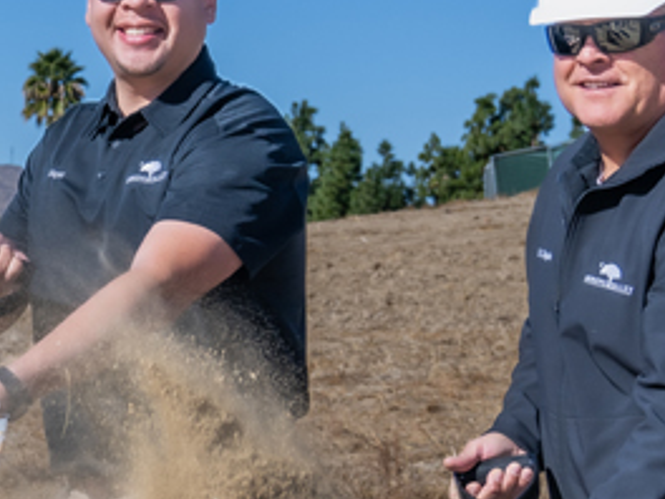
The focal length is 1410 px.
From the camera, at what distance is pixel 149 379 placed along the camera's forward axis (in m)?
2.76

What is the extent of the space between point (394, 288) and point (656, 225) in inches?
474

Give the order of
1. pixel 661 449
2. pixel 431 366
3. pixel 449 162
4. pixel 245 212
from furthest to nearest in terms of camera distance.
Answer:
pixel 449 162 → pixel 431 366 → pixel 245 212 → pixel 661 449

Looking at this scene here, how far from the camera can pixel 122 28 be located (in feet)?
9.60

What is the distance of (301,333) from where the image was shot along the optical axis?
2.93m

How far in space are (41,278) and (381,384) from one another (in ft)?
24.4

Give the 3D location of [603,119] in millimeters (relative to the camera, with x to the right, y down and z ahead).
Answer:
(473, -229, 2547)

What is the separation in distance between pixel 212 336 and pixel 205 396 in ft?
0.40

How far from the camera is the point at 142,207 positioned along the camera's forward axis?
2.77 meters

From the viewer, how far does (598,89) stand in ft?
8.36

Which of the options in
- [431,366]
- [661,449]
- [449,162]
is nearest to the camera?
[661,449]

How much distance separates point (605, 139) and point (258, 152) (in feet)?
2.09

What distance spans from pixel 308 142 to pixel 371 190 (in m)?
7.19

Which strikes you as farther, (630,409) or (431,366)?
(431,366)

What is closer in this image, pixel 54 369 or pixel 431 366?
pixel 54 369

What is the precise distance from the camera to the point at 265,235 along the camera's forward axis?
2.68 meters

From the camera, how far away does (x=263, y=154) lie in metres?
2.70

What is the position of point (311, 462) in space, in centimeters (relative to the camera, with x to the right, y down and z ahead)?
(-5, 44, 290)

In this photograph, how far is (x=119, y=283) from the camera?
256 cm

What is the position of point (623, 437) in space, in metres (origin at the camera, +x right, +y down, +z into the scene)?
(0.48, 0.31, 2.43)

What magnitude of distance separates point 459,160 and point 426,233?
108 ft

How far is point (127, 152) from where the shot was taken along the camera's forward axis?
9.49 feet

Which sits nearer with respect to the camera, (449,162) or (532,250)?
(532,250)
